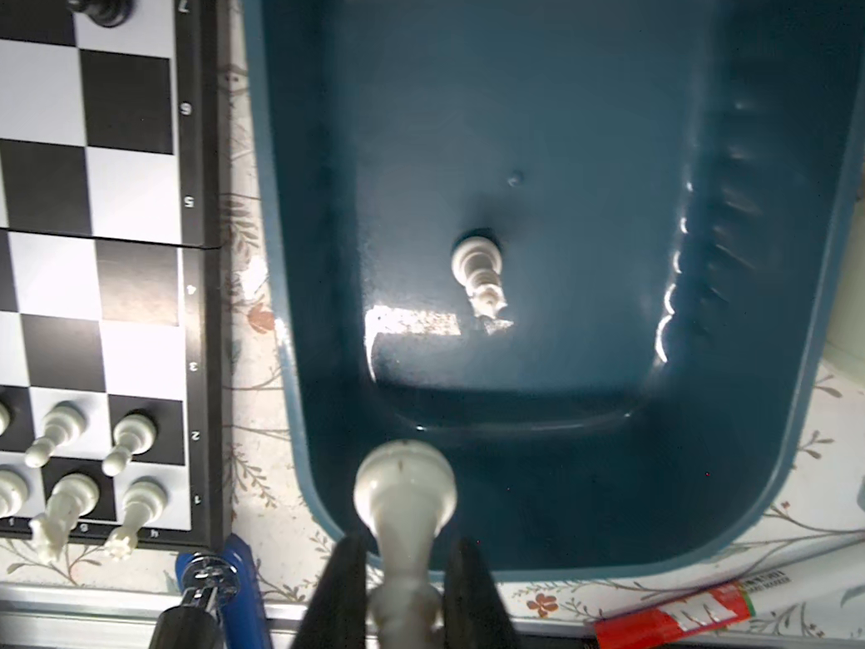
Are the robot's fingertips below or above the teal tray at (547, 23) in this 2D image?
below
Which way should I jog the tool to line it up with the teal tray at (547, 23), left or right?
right
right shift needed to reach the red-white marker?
yes
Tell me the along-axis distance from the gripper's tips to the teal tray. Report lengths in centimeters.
15.0 cm
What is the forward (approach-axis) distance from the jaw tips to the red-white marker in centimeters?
10.5 cm
